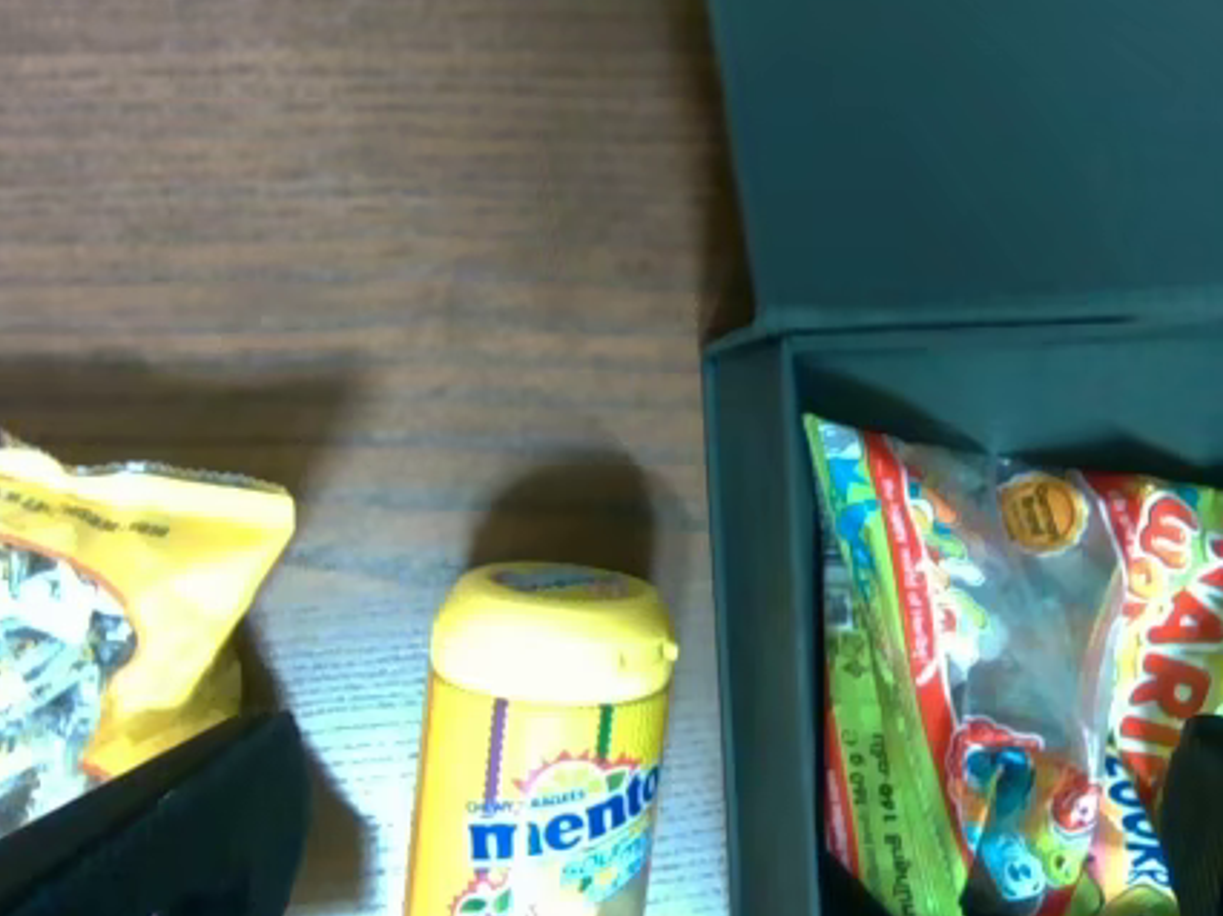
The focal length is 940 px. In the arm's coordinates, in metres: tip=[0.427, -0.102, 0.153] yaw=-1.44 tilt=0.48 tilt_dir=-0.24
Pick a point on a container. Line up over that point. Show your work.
Container: at (552, 647)
Spot straight below the gripper: (613, 547)
Offset right in the image ≈ -0.017 m
Offset up in the image ≈ -0.014 m
Image right, in the arm's axes = (cos(yaw), sin(yaw)) = (cos(-1.44), sin(-1.44)) = (0.130, -0.991)
Image up, in the arm's axes = (-sin(yaw), cos(yaw)) = (0.991, 0.130)
Move = offset right · image right + offset up · image up = -0.017 · (0.130, -0.991) + (-0.014) · (0.991, 0.130) = (-0.016, 0.015) m
Target = tip + move = (0.427, -0.102) + (-0.016, 0.015) = (0.411, -0.087) m
Length of the move = √((-0.016)² + 0.015²) = 0.022 m
Lined up to begin with (within 0.02 m)? 0.022 ≥ 0.02, so no
